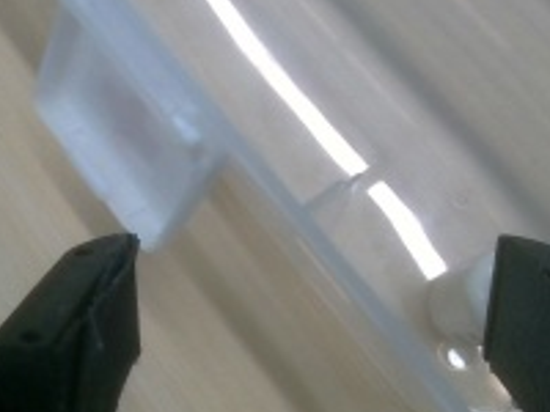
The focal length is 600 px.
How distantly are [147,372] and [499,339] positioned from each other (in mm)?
161

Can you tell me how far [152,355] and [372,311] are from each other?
0.087 meters

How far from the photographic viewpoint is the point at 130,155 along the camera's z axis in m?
0.187

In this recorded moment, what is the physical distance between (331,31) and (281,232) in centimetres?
9.0

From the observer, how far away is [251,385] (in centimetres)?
22.7

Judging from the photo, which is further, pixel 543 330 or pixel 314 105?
pixel 314 105

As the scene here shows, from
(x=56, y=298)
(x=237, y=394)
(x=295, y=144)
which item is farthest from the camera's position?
(x=295, y=144)

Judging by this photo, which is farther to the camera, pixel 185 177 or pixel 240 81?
pixel 240 81

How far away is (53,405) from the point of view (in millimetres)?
66

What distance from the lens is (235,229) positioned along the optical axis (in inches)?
9.49

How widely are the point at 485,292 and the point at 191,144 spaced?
9.8cm

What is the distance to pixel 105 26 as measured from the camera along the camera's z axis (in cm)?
15.1

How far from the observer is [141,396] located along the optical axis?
8.88 inches

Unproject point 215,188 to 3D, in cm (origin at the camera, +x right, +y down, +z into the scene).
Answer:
(-2.4, -0.7, 24.5)

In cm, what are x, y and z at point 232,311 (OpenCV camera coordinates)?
(-1.7, 4.2, 23.3)

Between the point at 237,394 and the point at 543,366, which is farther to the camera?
the point at 237,394

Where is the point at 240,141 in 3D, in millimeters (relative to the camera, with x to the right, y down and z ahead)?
(-14, -27, 249)

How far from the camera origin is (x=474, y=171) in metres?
0.247

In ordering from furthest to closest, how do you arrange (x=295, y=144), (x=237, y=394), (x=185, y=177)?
(x=295, y=144) > (x=237, y=394) > (x=185, y=177)

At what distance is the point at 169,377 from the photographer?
22.7 centimetres

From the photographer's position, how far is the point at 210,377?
0.746 ft

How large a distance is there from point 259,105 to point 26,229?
10.9 centimetres

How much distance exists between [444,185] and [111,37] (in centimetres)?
14.9
